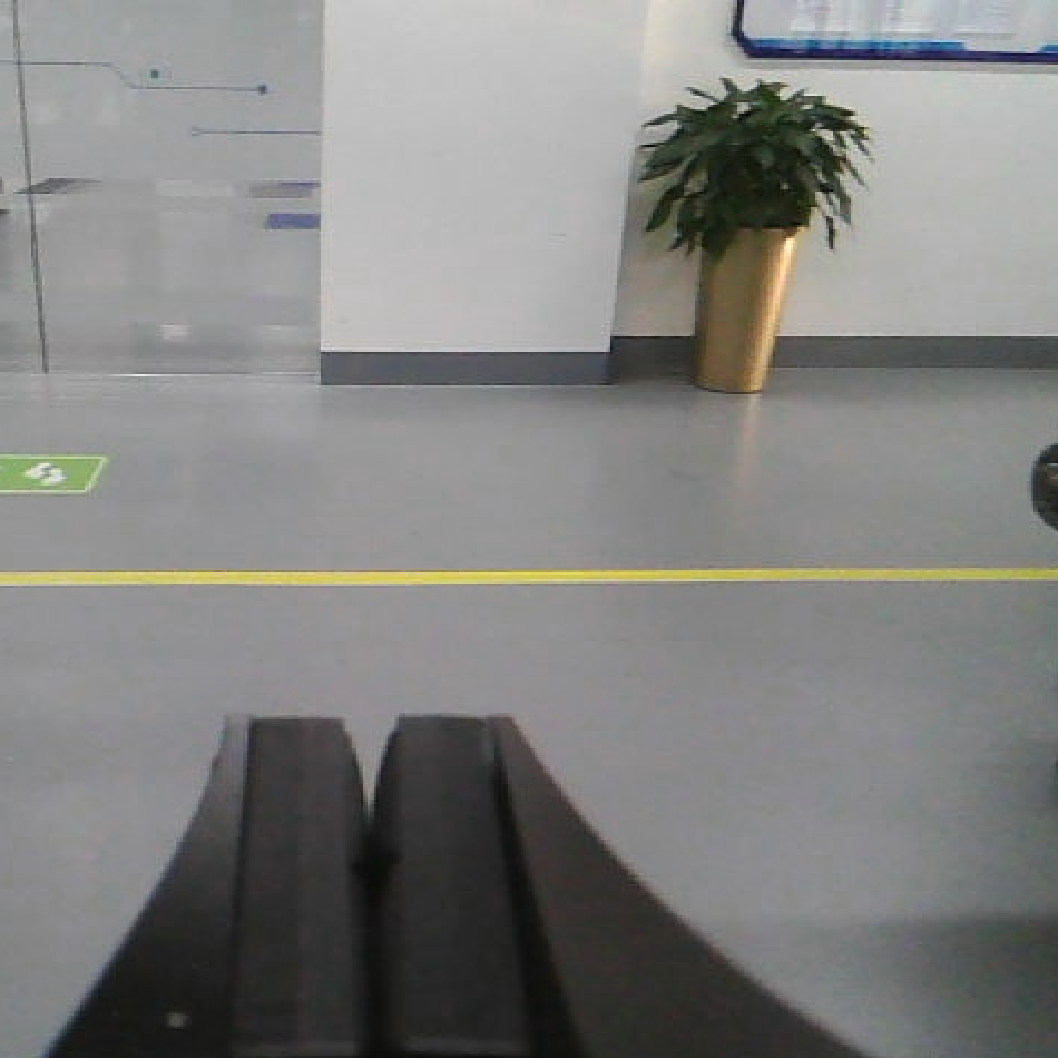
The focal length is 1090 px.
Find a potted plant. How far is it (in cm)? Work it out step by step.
Location: (753, 161)
Endpoints: (697, 343), (775, 82)
Size in the image = sqrt((775 - 697)^2 + (343 - 82)^2) = 272 px
Physical size: about 80.3 cm
Distance from the camera = focal length * physical size / size in the image = 1090 * 80.3 / 272 = 321.8 cm
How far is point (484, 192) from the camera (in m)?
3.424
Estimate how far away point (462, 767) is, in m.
0.102
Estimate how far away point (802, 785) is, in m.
1.631
